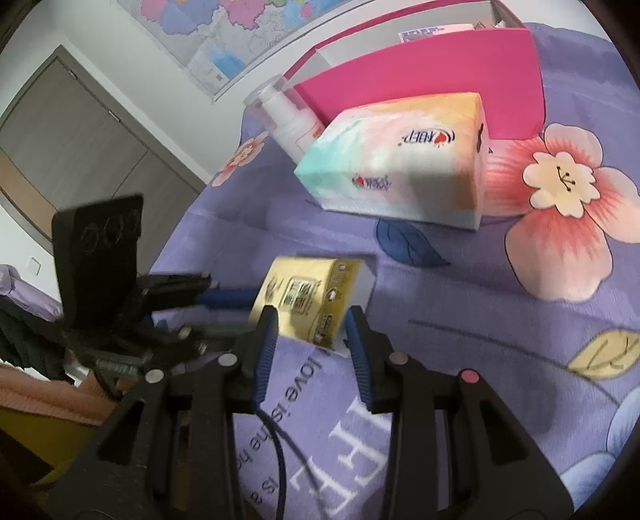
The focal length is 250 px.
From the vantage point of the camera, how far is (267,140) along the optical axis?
0.451 metres

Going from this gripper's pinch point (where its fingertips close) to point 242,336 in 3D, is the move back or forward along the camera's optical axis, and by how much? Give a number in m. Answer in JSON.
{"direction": "back", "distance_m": 0.038}

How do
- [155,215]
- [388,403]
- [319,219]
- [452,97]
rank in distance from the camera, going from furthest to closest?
1. [155,215]
2. [319,219]
3. [452,97]
4. [388,403]

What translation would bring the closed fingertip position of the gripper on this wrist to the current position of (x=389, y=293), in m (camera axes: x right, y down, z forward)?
(0.045, -0.012, 0.008)

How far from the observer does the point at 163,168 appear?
1.218 m

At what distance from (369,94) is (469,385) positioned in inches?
8.10

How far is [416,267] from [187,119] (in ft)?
3.713

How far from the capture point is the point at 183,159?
128.3cm

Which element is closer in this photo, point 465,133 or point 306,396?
point 465,133

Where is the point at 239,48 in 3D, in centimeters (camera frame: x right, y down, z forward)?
(-17.0, -48.5, 42.2)

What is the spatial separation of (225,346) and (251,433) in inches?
2.85

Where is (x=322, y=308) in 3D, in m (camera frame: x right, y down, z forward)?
(0.006, 0.030, 0.127)

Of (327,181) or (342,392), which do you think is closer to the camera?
(342,392)

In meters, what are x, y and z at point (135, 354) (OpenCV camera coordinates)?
(-0.093, 0.054, 0.098)

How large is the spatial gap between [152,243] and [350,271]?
1.473 metres

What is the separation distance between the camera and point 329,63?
311mm

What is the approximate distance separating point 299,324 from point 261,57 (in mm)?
581

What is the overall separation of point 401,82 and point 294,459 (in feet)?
0.867

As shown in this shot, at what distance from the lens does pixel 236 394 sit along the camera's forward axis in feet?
0.215

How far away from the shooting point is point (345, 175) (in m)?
0.149

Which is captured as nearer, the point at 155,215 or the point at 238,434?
the point at 238,434

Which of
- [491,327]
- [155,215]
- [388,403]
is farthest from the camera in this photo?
[155,215]

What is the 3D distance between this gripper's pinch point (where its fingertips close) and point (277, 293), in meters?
0.034

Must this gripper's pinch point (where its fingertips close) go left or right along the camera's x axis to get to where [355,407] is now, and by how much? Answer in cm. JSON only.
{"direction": "right", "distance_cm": 2.3}

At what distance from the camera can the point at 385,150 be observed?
12.5 centimetres

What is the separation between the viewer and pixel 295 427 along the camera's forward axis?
122mm

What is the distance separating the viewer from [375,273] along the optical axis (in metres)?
0.150
